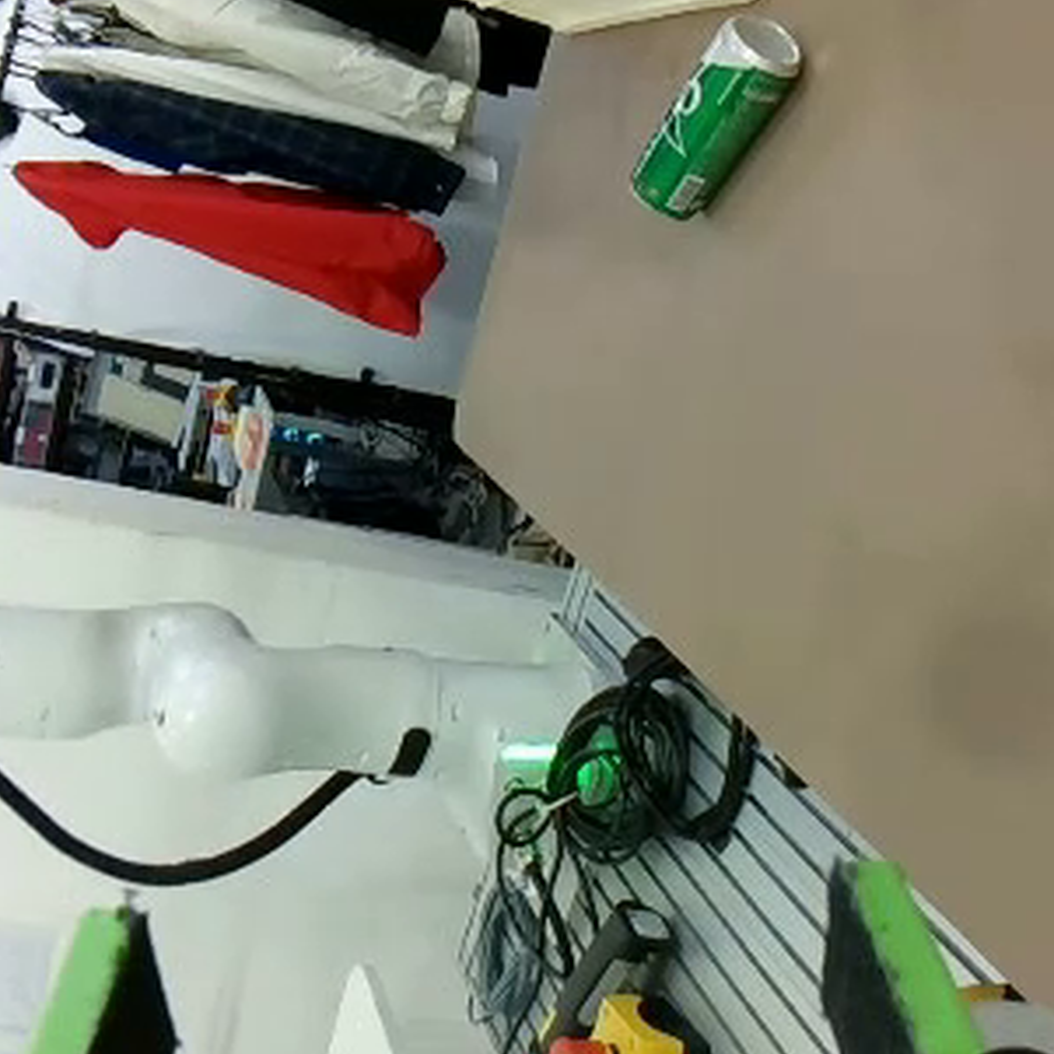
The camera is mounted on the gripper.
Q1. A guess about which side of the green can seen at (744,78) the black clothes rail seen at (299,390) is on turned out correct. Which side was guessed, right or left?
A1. left

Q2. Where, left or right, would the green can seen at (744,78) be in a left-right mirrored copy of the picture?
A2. left

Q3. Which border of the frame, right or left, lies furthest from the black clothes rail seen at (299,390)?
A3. right

